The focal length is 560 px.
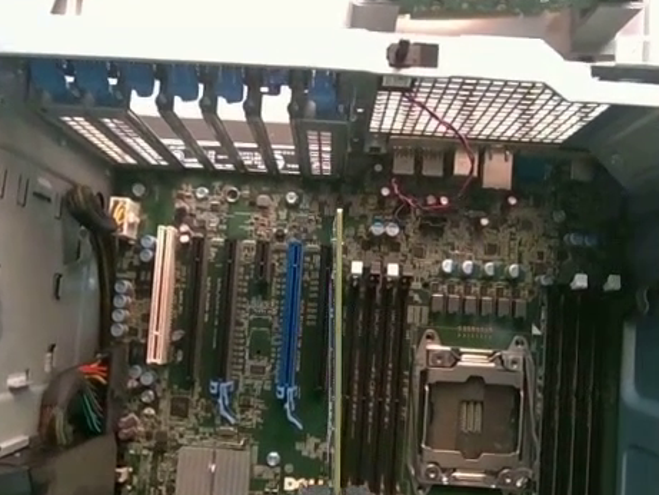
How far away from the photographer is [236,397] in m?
0.348

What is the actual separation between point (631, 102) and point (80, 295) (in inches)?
11.70

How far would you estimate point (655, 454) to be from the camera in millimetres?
308

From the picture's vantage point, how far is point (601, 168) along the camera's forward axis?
34.8 cm

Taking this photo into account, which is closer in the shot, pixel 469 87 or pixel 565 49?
pixel 469 87

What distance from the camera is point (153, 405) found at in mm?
347

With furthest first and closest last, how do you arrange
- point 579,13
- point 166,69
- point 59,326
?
1. point 579,13
2. point 59,326
3. point 166,69

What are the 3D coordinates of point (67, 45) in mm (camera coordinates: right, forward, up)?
(-102, 220, 79)

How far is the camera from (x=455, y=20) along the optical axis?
0.391 metres

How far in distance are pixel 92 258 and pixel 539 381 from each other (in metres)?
0.287

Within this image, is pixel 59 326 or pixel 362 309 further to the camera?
pixel 362 309

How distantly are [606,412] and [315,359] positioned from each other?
0.605ft

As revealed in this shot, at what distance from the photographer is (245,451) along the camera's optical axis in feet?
1.110

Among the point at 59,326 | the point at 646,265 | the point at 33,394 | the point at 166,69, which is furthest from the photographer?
the point at 646,265

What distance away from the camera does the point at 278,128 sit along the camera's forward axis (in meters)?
0.275

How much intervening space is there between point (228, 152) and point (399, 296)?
13.6 cm

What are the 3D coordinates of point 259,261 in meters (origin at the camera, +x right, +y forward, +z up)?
(-0.044, 0.352, -0.009)

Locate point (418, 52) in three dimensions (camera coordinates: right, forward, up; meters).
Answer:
(0.034, 0.221, 0.074)

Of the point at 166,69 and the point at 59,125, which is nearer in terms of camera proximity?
the point at 166,69

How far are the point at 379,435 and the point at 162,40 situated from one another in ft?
0.821

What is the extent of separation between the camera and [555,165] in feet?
1.176

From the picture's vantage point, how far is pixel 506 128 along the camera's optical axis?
313 mm
